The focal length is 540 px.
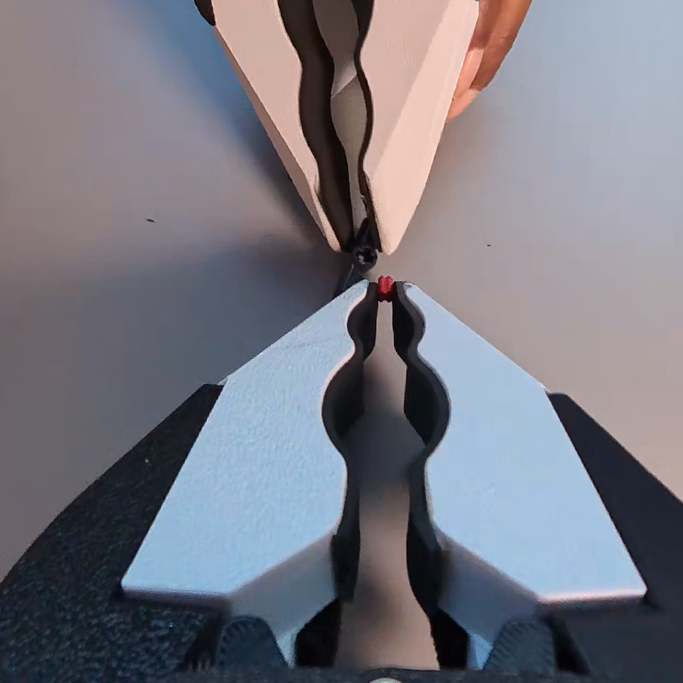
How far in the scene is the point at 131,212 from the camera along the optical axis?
175 millimetres

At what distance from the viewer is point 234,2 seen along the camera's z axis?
13.1 cm

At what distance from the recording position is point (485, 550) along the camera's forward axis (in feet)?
0.220

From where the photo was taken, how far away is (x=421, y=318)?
4.53 inches

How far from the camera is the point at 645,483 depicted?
7.4cm

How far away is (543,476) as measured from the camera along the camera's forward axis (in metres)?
0.076

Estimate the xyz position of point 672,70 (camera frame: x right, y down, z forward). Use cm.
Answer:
(11.5, -9.3, 17.4)

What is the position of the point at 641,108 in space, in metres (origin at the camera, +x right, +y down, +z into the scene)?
(0.102, -0.079, 0.172)

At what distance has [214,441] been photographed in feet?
0.285

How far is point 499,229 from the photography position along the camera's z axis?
167 mm

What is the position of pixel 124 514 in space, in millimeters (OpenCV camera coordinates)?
(-28, 23, 76)

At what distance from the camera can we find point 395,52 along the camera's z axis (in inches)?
4.73
